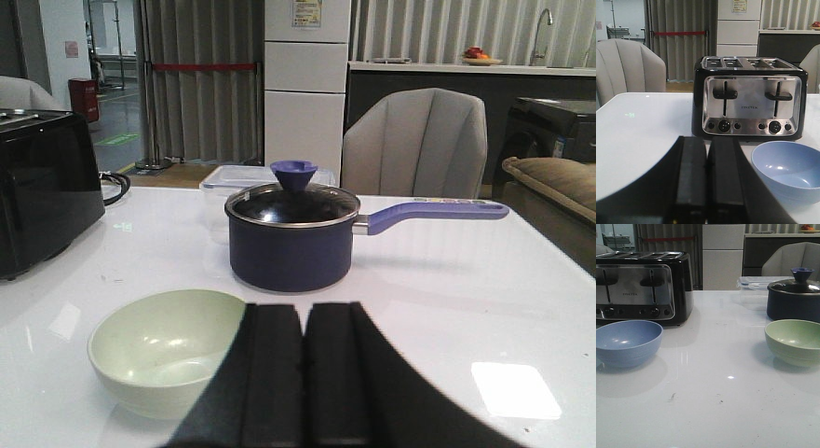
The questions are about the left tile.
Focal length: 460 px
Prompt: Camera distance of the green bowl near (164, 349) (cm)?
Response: 44.6

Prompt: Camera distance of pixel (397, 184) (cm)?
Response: 165.4

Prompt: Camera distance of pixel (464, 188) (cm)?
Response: 141.1

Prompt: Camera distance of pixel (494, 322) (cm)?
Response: 50.7

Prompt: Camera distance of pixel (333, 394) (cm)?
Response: 8.3

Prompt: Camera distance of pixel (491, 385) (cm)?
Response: 41.1

